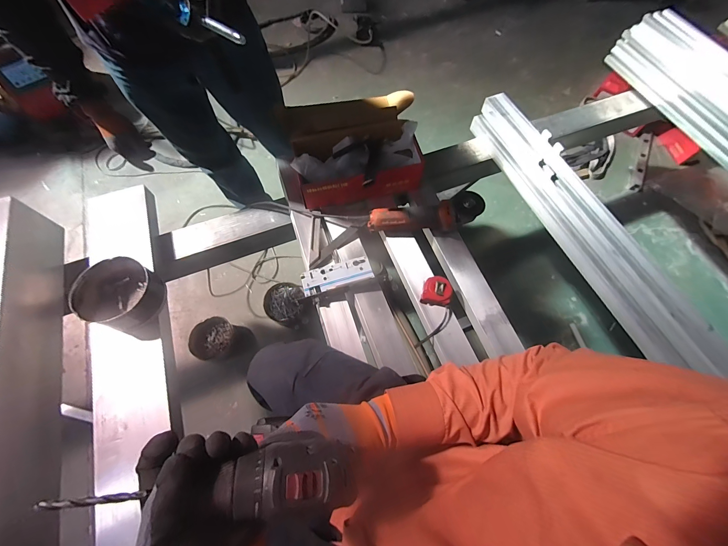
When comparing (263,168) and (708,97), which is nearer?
(708,97)

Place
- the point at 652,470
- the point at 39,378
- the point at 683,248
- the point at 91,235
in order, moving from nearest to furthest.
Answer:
the point at 652,470
the point at 39,378
the point at 91,235
the point at 683,248

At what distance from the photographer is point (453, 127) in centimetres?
168.8

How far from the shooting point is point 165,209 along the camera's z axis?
5.503 feet

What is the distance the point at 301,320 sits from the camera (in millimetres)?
1331

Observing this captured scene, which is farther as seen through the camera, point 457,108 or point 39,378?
point 457,108

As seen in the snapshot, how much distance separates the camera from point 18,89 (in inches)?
68.22

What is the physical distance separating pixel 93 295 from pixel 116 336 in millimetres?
108

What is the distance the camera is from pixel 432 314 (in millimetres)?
742

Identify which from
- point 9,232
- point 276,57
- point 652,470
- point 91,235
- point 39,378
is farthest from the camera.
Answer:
point 276,57

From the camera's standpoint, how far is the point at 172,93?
35.26 inches

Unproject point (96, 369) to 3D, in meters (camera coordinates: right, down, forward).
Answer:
(-0.604, 0.218, 0.695)

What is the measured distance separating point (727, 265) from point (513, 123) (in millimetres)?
1537

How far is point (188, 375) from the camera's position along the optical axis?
120.0 centimetres

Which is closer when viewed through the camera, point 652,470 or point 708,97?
point 652,470

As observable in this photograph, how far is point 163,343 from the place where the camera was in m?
0.728

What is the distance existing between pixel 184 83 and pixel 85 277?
596 mm

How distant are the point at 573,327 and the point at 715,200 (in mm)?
1188

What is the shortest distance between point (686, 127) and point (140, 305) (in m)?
1.850

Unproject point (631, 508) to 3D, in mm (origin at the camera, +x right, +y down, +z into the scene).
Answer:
(146, 128, 167)

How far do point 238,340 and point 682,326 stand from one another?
1.420m

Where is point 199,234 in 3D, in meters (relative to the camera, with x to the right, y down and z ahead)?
(-0.479, -0.112, 0.895)

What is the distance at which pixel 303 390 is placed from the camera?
0.562 metres
